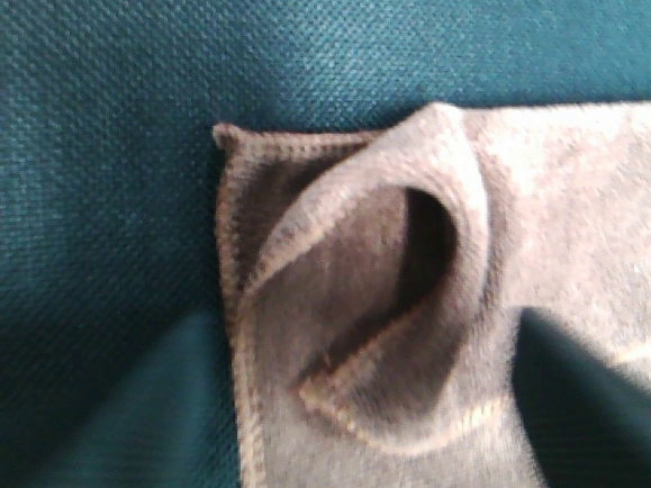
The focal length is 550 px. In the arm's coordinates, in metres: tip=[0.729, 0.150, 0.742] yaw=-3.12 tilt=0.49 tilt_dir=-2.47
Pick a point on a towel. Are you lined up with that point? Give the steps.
Towel: pixel (383, 254)
Spot straight below the gripper: (351, 343)
Offset right in the picture ≈ 0.008 m
Offset up in the picture ≈ 0.020 m
Picture right, in the arm's axes = (cos(yaw), sin(yaw)) = (cos(-3.12), sin(-3.12)) = (-1.000, -0.022)
Picture up, in the arm's axes = (-sin(yaw), cos(yaw)) = (0.022, -1.000)
Move = offset right · picture right + offset up · picture up = 0.008 · (-1.000, -0.022) + 0.020 · (0.022, -1.000) = (-0.008, -0.020) m
Goal = tip + move = (0.729, 0.150) + (-0.008, -0.020) = (0.721, 0.130) m
Length of the move = √((-0.008)² + (-0.020)²) = 0.022 m
Lined up (within 0.02 m)? 0.022 ≥ 0.02, so no
